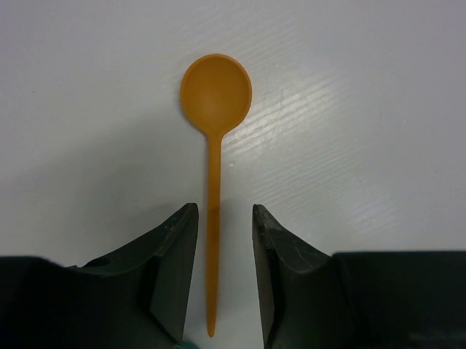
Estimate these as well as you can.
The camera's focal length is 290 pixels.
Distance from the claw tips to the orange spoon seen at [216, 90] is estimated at 0.067 m.
